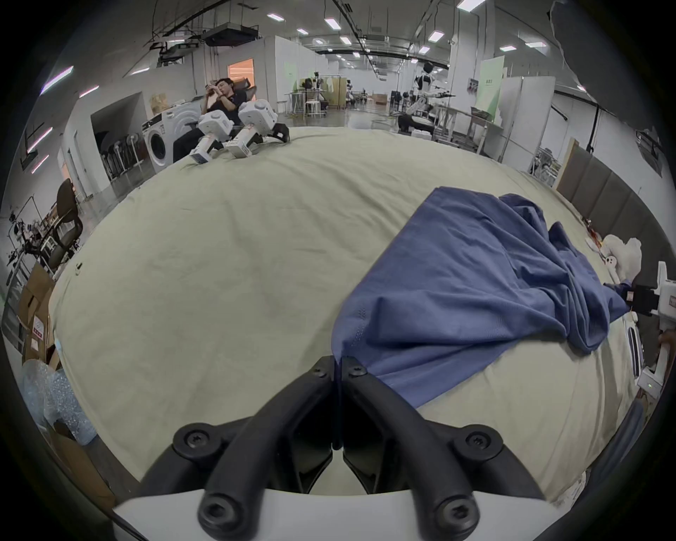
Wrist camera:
Along the viewing direction, how far away is the spot at pixel x=459, y=223? -> 257 millimetres
Is the spot at pixel x=221, y=141 further back in the scene than the spot at pixel x=242, y=384? -> Yes
Determine the distance from the spot at pixel x=248, y=337 to the spot at pixel x=459, y=223. -> 305 millimetres
the depth at the spot at pixel x=217, y=413? -> 108 millimetres
Looking at this photo, is the spot at pixel x=257, y=249 or the spot at pixel x=248, y=337 farther from where the picture was taken? -> The spot at pixel x=257, y=249
Estimate the distance from the camera to the spot at pixel x=387, y=321. -> 144 millimetres
What's the as-the-crow-flies distance from the spot at pixel x=221, y=141 to the spot at pixel x=242, y=384? -> 834 millimetres
